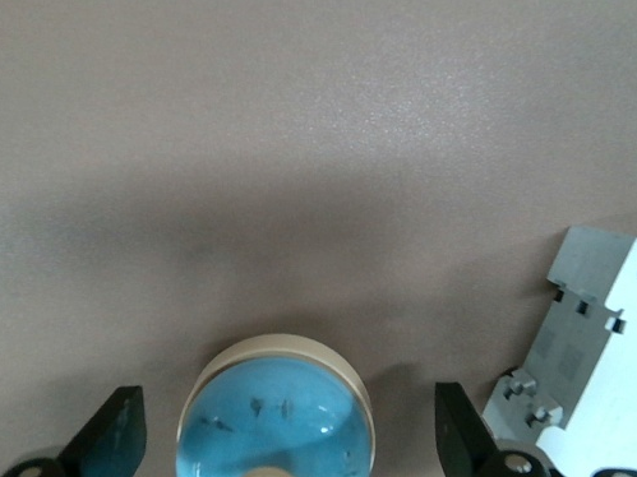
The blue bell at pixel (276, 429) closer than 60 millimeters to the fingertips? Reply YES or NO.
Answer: YES.
